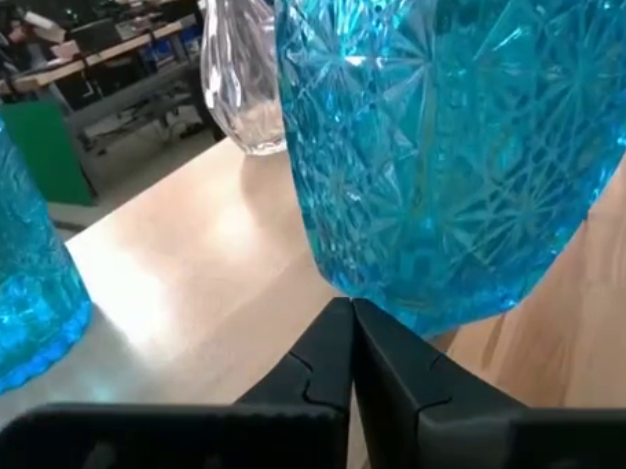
depth to the point at (277,336)	134 millimeters
depth reading for the point at (194,21)	3688 millimeters
point-to-point distance the point at (121,24)–the point at (73,374)	3718 millimeters
closest between the point at (508,183) and the point at (121,24)	The point at (508,183)
straight-line distance the point at (235,383) to the point at (443,433)	81 millimeters
3D dist the point at (277,336) to the point at (508,183)	77 millimeters
further back: the point at (443,433) or the point at (235,383)	The point at (235,383)
